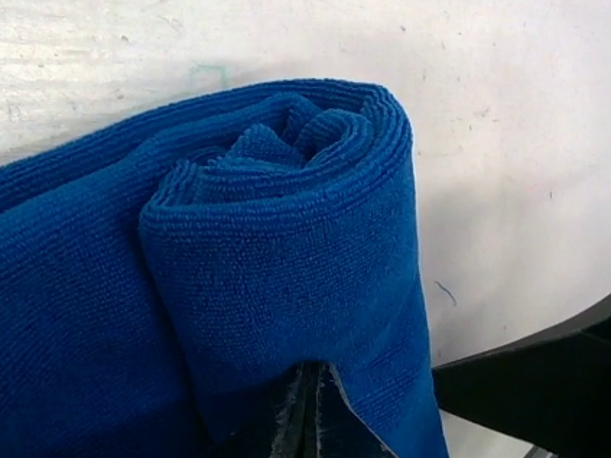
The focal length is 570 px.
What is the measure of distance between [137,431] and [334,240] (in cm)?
6.3

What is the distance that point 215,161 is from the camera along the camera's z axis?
0.126 meters

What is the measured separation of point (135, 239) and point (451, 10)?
189 millimetres

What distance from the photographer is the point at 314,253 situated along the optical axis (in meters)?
0.115

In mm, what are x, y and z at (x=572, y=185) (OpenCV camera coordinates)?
(181, -30, 373)

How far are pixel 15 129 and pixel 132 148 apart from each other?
0.024 meters

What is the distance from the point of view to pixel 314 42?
0.187m

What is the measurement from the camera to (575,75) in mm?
364

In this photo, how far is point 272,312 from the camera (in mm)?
118

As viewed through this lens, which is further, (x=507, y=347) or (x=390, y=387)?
(x=507, y=347)

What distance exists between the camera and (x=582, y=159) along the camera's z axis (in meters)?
0.385

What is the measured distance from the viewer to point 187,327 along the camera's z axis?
0.121 m

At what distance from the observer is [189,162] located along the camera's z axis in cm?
12.7

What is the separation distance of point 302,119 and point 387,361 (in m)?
0.069

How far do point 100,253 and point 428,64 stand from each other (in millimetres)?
169

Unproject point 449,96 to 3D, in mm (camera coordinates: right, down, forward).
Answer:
(64, -59, 251)

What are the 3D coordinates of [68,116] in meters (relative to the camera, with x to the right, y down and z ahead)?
(-0.052, -0.025, 0.131)

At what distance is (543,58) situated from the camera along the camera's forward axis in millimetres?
324

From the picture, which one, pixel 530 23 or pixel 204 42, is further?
pixel 530 23

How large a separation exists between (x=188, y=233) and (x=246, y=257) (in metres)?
0.012

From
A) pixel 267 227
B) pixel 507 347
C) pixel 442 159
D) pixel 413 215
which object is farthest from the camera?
pixel 442 159

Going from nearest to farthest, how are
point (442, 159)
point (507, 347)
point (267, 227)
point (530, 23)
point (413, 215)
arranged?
point (267, 227)
point (413, 215)
point (507, 347)
point (442, 159)
point (530, 23)

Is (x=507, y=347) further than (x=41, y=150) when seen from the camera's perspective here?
Yes
